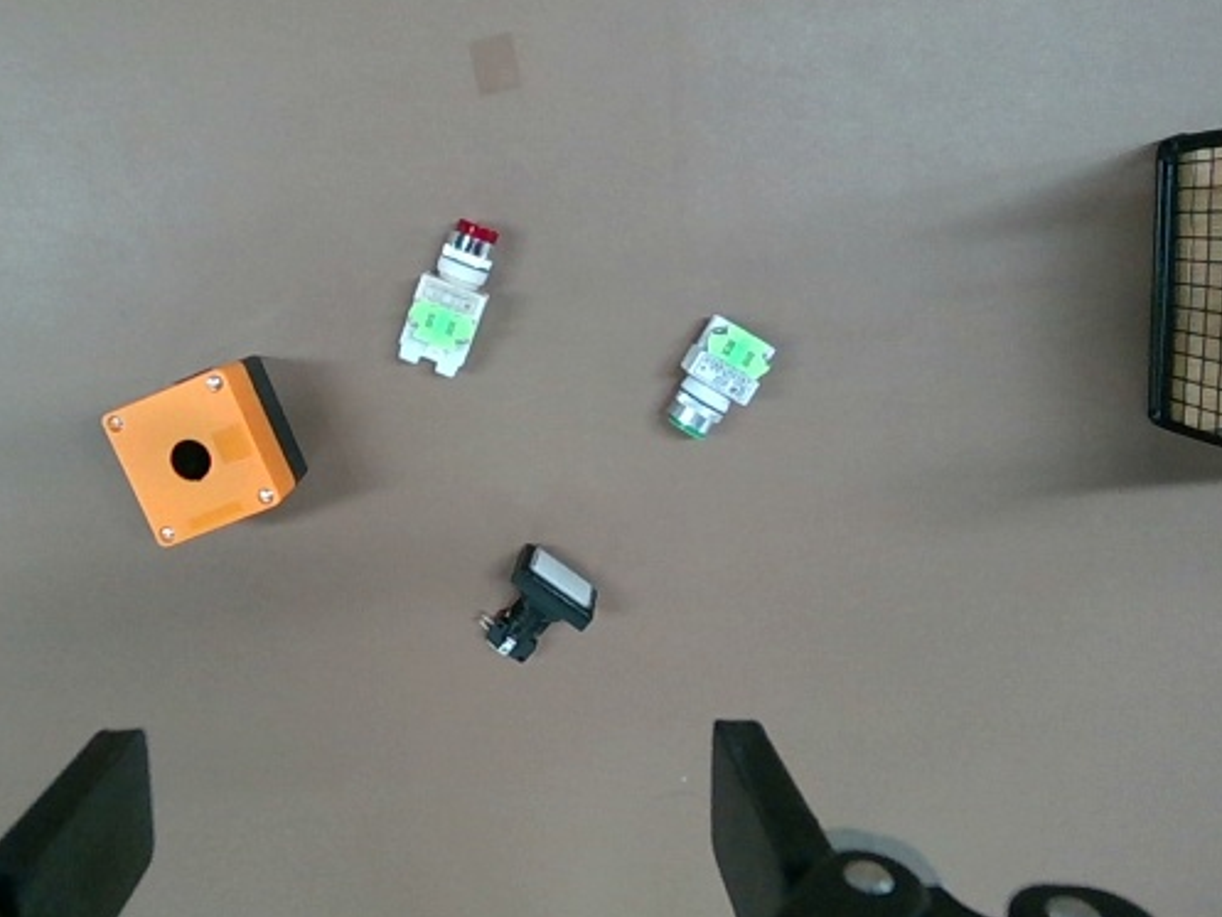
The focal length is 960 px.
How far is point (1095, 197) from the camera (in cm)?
51.1
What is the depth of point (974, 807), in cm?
57.2
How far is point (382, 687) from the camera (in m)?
0.575
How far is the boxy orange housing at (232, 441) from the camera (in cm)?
50.3
